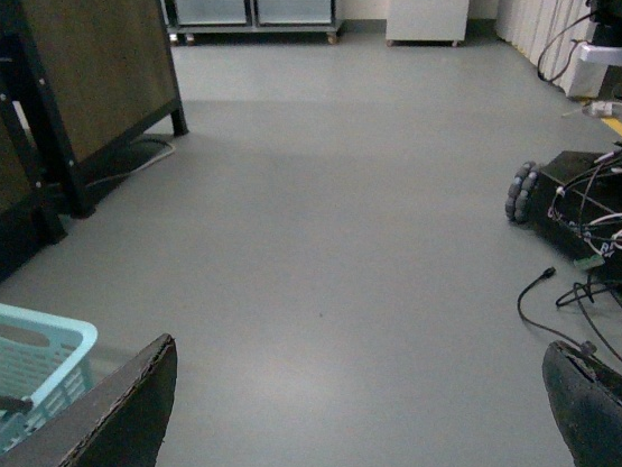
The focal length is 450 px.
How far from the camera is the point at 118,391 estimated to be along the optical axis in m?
0.078

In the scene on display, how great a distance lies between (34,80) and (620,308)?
1.356m

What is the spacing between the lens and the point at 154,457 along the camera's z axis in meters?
0.088

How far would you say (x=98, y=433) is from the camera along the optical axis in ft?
0.227

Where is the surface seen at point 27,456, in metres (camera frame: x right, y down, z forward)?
(-0.041, 0.032, 0.064)

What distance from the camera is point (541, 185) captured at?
1.006 m

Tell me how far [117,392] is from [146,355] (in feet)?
0.037

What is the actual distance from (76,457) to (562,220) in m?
1.058

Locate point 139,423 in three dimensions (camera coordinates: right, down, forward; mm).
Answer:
(-31, 35, 81)

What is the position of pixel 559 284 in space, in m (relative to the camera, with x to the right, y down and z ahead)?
(0.518, 0.106, 0.907)

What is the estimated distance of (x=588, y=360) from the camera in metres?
0.087

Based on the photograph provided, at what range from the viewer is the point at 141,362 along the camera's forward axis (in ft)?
0.281

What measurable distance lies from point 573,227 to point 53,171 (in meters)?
1.251

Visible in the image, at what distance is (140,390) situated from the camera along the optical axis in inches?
3.18

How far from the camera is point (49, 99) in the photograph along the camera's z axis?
1.102 metres

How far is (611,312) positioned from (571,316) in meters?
0.079

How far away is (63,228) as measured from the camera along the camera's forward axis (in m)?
1.173

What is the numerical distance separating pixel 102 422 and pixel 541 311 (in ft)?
3.015
